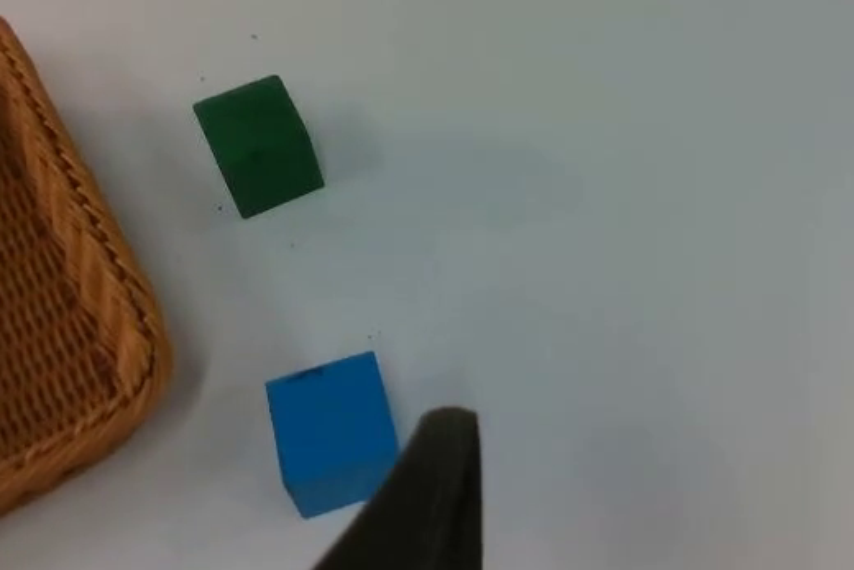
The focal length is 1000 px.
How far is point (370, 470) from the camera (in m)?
0.438
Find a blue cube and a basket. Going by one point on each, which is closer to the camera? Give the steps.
Blue cube: pixel (330, 413), depth: about 43.9 cm
Basket: pixel (86, 355), depth: about 49.6 cm
Compare the depths: 43.9 < 49.6
Closer to the camera: blue cube
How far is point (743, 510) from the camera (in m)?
0.463
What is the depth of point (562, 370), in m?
0.503
